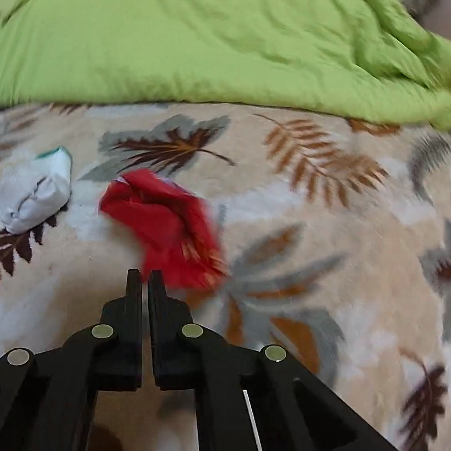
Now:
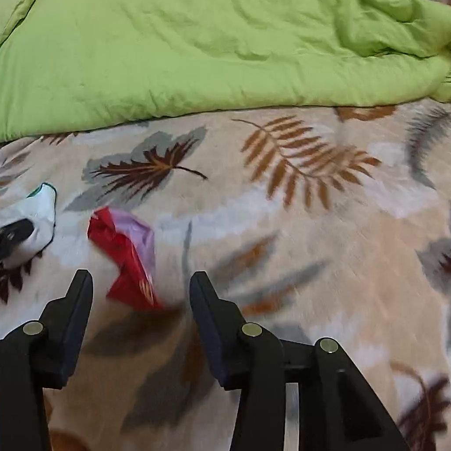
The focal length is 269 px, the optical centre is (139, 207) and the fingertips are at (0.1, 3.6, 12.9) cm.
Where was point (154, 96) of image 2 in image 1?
[180, 79]
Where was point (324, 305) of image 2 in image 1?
[347, 293]
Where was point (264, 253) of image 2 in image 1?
[292, 240]
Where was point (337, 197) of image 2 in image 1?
[355, 198]
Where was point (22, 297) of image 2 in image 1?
[32, 269]
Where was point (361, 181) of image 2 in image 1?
[376, 187]
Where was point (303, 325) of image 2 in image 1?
[330, 308]
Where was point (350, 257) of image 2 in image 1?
[368, 253]
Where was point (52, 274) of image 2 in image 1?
[70, 246]
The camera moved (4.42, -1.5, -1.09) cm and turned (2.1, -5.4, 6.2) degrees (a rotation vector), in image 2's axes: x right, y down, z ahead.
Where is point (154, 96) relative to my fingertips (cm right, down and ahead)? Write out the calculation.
In image 1: (180, 79)
Lens distortion: significant, but it mostly cancels in the depth
With the camera's turn undone = (180, 79) rotated by (-2.1, 5.4, -6.2) degrees = (192, 84)
Parallax in x = 192 - 154 = 38 px
Pixels from centre = 192 - 139 = 53 px
Depth = (focal length · move right - pixels from centre · move ahead) / parallax = (269 · 4.42 - 53 · (-1.09)) / 38 = (1188.98 - (-57.77)) / 38 = 1246.75 / 38 = 32.8 cm
Right of the camera ≈ 2.0 cm
Down from the camera ≈ -14.4 cm
From the fingertips = (right, down, depth) - fingertips = (2.0, -14.4, 32.8) - (0.1, 3.6, 12.9) = (1.9, -18.0, 19.9) cm
Between the fingers? no
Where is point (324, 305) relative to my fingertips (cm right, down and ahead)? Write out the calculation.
In image 1: (347, 293)
Lens distortion: too large to triangulate
Depth ≈ 13.0 cm
Right of the camera ≈ 11.5 cm
Down from the camera ≈ 6.1 cm
From the fingertips = (right, down, depth) - fingertips = (11.5, 6.1, 13.0) - (0.1, 3.6, 12.9) = (11.4, 2.5, 0.1) cm
Between the fingers? no
